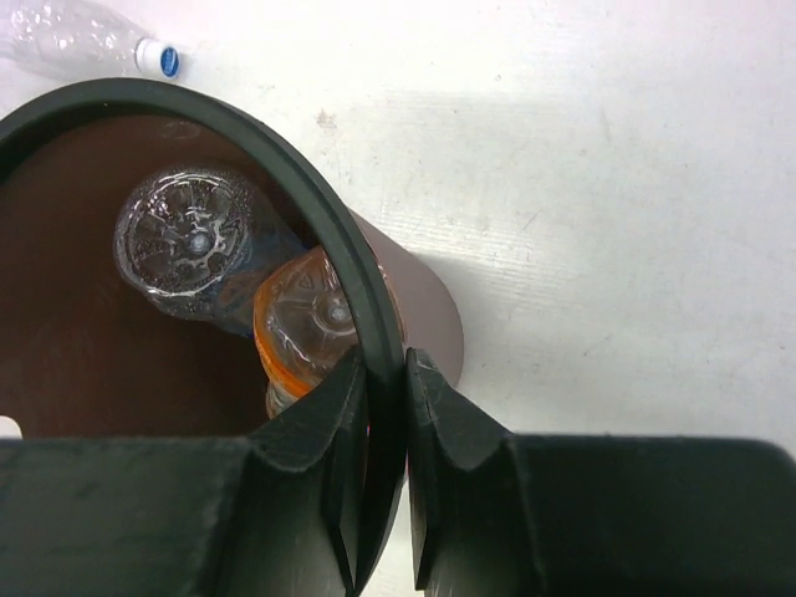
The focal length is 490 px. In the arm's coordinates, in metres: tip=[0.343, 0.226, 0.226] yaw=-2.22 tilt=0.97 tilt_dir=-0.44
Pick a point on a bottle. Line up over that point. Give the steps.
Bottle: at (200, 235)
Going straight down, the gripper lands at: (477, 343)
Gap right in the image ≈ -0.085 m
Gap up in the image ≈ 0.046 m
Image right, in the arm's axes = (cos(yaw), sin(yaw)) = (cos(-2.22), sin(-2.22)) = (-0.605, -0.797)
Image up, in the arm's axes = (-sin(yaw), cos(yaw)) = (0.797, -0.605)
Move = gap right · image right + gap up · image up = -0.085 · (-0.605, -0.797) + 0.046 · (0.797, -0.605) = (0.088, 0.040) m
Target = tip + move = (0.343, 0.226) + (0.088, 0.040) = (0.431, 0.266) m
Distance to move = √(0.088² + 0.040²) = 0.097 m
Lined up before moving (within 0.02 m)? 0.097 ≥ 0.02, so no
